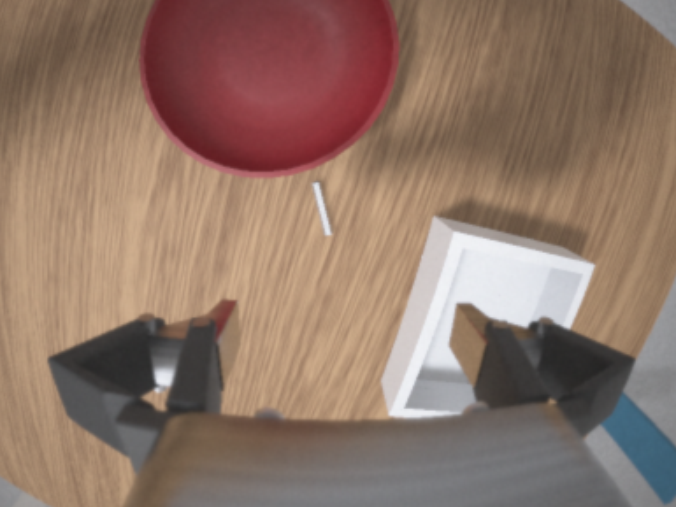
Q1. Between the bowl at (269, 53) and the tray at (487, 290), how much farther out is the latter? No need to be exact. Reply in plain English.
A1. Estimated 5 cm.

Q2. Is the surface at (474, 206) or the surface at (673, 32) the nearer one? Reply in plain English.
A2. Pretty sure it's the surface at (474, 206).

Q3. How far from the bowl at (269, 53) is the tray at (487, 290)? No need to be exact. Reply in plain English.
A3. Somewhere around 20 cm.

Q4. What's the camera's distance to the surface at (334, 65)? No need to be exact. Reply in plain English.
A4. Close to 19 cm.

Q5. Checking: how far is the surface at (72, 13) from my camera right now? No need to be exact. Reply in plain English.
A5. It's about 17 cm away.

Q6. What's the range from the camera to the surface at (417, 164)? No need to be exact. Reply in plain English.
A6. That's 21 cm.

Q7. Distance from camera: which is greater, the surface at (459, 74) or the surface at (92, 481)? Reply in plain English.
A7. I'd go with the surface at (92, 481).

